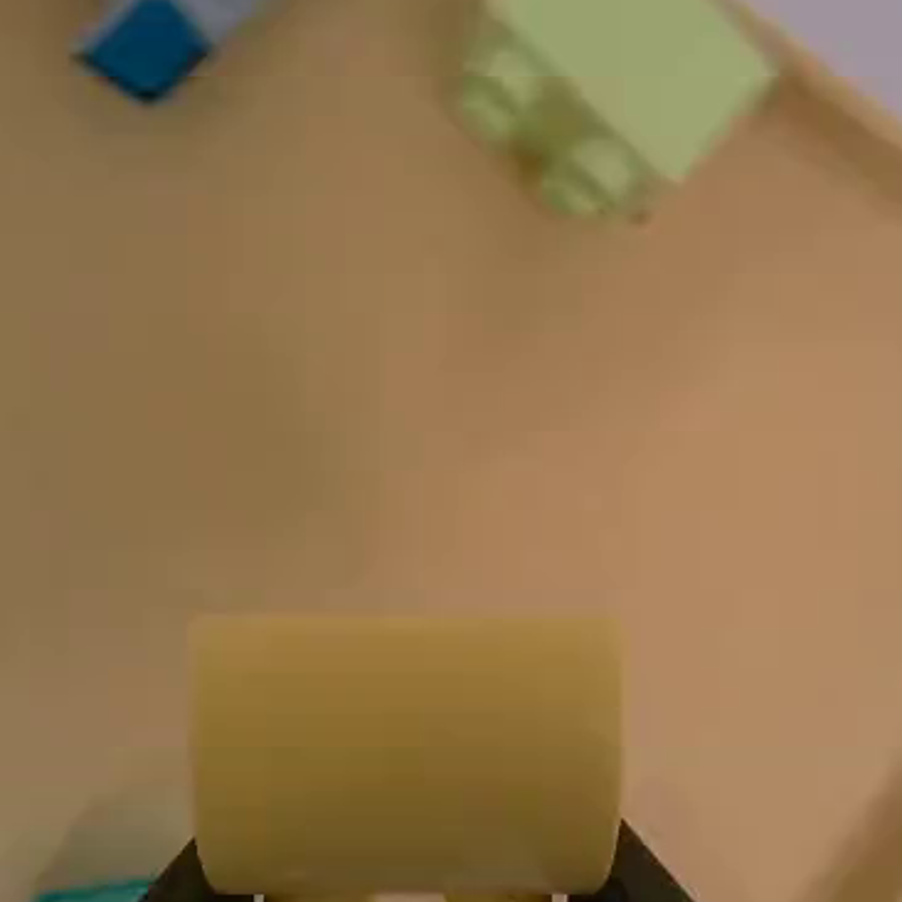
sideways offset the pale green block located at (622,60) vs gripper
The left/right gap between the gripper fingers and the pale green block located at (622,60) measures 2.6 cm right.
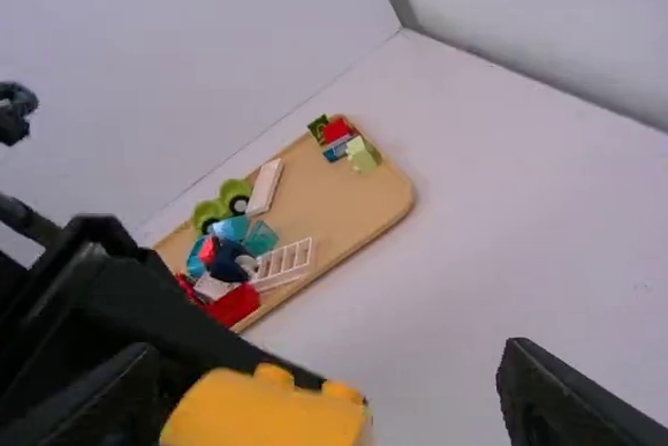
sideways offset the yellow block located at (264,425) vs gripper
The left/right gap between the gripper fingers and the yellow block located at (264,425) measures 1.1 cm left.
